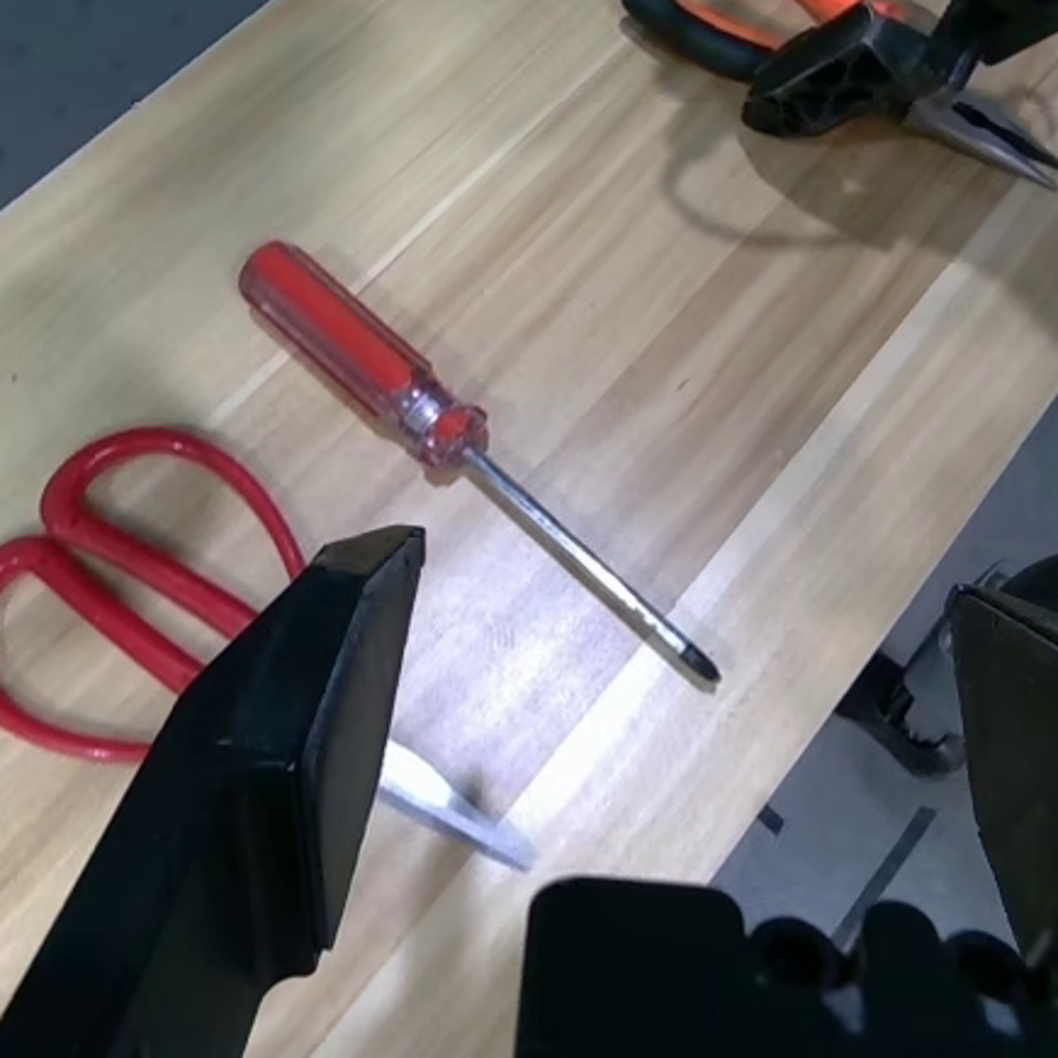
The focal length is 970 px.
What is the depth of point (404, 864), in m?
0.247
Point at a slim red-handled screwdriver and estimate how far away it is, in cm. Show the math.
Pixel: (283, 283)
Edges: (251, 256), (719, 674)
Size in the image = sqrt((719 - 251)^2 + (674 - 256)^2) = 627 px
True size ≈ 18.1 cm
Distance = focal length * true size / size in the image = 970 * 18.1 / 627 = 28.0 cm
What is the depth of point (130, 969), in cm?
6.3
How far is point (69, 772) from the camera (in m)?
0.254
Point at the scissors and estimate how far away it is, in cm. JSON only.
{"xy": [412, 786], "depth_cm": 25.3}
